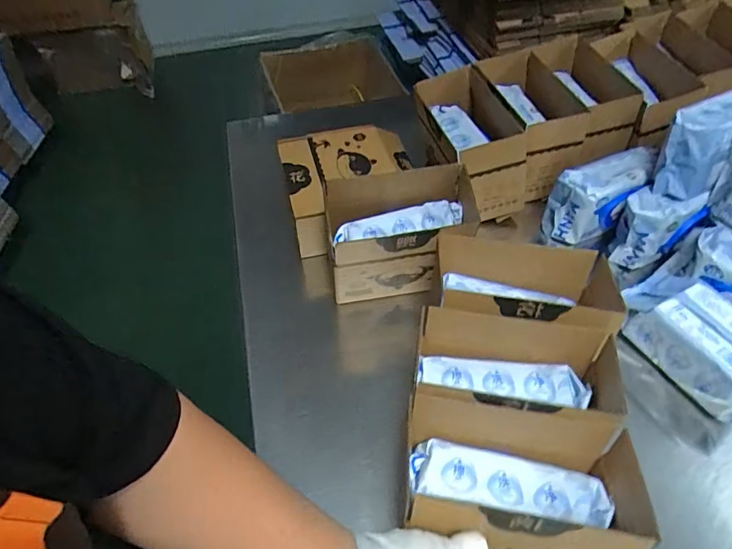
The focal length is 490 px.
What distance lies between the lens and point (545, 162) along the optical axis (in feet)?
2.540

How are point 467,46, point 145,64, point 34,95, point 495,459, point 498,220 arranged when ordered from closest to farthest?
1. point 495,459
2. point 498,220
3. point 467,46
4. point 34,95
5. point 145,64

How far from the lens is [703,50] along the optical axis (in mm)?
978

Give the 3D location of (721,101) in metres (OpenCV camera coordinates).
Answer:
(0.498, -0.242, 0.691)

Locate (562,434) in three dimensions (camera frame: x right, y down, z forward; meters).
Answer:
(0.184, 0.149, 0.457)

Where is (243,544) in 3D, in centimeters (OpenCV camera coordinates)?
(-8.2, 18.0, 32.4)

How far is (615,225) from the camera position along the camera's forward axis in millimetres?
771

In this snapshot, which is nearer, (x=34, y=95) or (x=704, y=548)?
(x=704, y=548)

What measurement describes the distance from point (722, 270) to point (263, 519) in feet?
2.084

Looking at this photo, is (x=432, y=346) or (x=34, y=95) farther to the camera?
(x=34, y=95)

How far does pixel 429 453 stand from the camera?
1.551ft

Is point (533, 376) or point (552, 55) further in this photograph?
point (552, 55)

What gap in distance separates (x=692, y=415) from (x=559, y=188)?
35.0cm

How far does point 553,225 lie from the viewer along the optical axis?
2.562ft

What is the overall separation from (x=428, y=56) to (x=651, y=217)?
33.91 inches

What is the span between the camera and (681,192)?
0.693 m

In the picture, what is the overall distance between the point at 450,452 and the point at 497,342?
130mm

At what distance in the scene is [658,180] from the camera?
2.291 feet

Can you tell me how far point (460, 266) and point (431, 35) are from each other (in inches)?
36.66

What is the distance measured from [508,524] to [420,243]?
0.323 m

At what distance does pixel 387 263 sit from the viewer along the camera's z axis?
25.08 inches

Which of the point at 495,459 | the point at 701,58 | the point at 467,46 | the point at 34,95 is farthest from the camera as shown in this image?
the point at 34,95

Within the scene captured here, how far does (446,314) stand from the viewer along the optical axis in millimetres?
521
